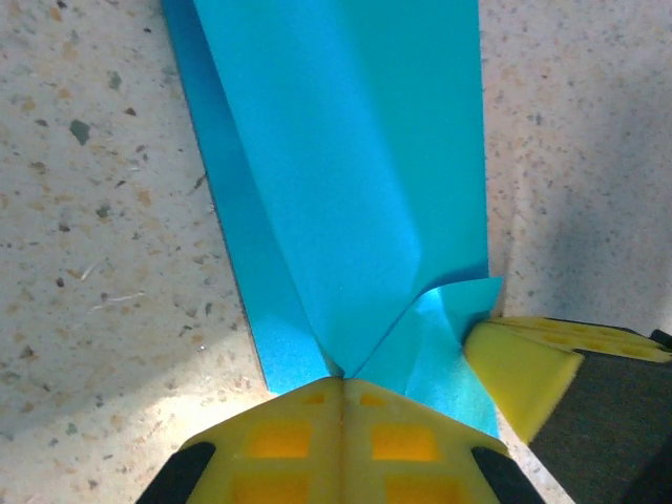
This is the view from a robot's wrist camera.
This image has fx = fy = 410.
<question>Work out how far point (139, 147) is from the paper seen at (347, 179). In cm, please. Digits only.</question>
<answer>5.3</answer>
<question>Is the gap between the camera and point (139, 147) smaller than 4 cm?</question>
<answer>no</answer>
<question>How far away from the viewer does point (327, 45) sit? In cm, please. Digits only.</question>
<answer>10.1</answer>
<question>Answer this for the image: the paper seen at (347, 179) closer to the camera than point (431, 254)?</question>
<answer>yes</answer>
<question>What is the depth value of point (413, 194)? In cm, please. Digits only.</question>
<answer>12.9</answer>
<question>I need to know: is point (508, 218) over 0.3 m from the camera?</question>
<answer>no</answer>
